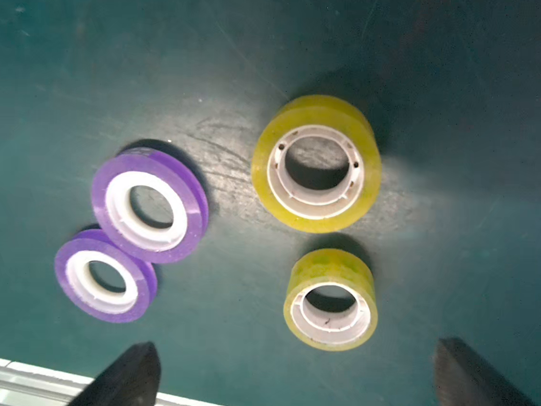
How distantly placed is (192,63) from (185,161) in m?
0.04

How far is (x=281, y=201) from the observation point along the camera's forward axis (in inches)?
5.09

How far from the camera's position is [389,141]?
4.96 inches

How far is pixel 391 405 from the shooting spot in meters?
0.19

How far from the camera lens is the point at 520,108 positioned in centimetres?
11.1

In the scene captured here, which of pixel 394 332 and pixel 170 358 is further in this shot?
pixel 170 358

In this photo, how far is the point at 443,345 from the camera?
9.5 centimetres

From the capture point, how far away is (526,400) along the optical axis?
0.228 ft

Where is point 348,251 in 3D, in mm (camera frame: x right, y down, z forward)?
(37, 21, 152)

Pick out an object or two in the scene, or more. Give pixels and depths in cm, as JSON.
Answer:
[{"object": "back yellowish roll", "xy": [315, 163], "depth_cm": 13.7}]

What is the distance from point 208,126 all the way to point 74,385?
0.695 ft

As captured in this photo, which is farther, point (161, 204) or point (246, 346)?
point (246, 346)

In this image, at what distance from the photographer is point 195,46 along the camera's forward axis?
0.12m

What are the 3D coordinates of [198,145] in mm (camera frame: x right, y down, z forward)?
(-31, -24, 143)

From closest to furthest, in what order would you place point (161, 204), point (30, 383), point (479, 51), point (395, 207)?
point (479, 51) → point (395, 207) → point (161, 204) → point (30, 383)

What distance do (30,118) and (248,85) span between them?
0.10 meters

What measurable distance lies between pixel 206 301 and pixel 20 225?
108 mm

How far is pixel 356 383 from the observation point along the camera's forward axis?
18.8 centimetres
